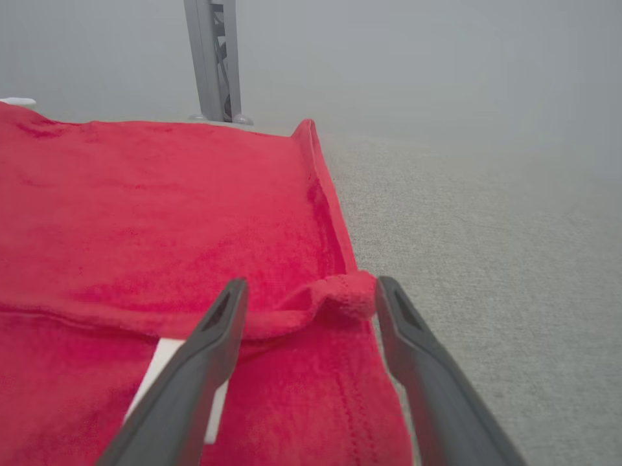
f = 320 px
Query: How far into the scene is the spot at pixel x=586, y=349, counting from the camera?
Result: 13.4 centimetres
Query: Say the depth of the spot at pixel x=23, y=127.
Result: 22.0 centimetres
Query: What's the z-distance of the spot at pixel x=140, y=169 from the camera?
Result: 20.4 centimetres
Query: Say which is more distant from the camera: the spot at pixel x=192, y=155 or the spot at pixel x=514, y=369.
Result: the spot at pixel x=192, y=155
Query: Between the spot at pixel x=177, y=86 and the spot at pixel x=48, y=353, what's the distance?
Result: 53.4 centimetres
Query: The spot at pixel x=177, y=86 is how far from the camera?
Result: 54.4 centimetres
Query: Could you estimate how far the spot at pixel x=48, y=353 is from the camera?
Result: 11.1 centimetres
